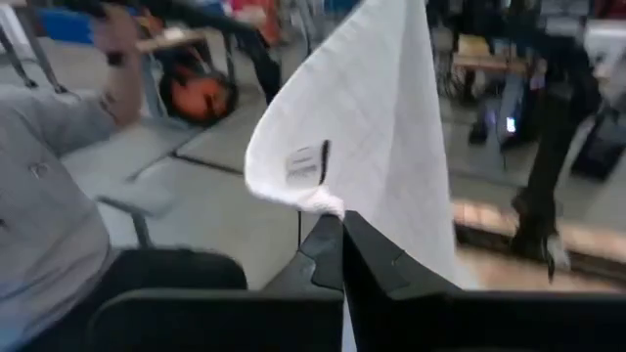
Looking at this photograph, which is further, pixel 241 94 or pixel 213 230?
pixel 241 94

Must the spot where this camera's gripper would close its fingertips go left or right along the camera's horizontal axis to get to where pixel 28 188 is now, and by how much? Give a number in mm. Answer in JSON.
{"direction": "left", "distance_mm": 509}

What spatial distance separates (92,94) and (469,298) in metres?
0.816

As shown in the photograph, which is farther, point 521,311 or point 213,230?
point 213,230

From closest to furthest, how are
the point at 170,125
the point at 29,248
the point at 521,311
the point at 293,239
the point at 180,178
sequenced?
the point at 521,311 < the point at 29,248 < the point at 293,239 < the point at 180,178 < the point at 170,125

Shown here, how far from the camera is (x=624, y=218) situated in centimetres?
194.3

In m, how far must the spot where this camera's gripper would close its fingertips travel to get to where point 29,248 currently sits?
0.686

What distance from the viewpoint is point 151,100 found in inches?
125.39

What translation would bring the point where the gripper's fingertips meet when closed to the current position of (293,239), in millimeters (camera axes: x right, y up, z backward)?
(-109, -350, -1717)

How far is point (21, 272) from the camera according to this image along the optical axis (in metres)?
0.545

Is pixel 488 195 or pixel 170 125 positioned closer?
pixel 488 195

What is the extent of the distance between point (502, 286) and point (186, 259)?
73.3 centimetres

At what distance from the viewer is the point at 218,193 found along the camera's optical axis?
7.236 ft

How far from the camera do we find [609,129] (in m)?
2.111

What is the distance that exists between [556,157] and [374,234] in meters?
0.687

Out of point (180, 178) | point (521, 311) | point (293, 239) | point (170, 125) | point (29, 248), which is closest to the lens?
point (521, 311)

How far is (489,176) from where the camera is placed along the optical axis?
7.754ft

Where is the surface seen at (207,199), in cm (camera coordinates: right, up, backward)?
(-69.7, -16.9, -214.5)

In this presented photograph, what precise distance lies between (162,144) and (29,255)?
243.6 cm

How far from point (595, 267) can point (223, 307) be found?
944 mm

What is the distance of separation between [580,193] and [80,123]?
2.805 m

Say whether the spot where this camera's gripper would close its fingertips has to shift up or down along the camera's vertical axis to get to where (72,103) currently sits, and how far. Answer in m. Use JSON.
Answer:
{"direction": "up", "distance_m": 0.164}

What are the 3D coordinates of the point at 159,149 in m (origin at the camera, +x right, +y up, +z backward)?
(-1.301, 0.222, -2.724)

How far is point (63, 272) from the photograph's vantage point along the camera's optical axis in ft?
2.011

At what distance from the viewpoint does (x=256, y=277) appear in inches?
63.47

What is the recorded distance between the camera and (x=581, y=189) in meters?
2.218

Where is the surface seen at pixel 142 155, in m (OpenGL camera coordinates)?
(-1.404, 0.158, -2.631)
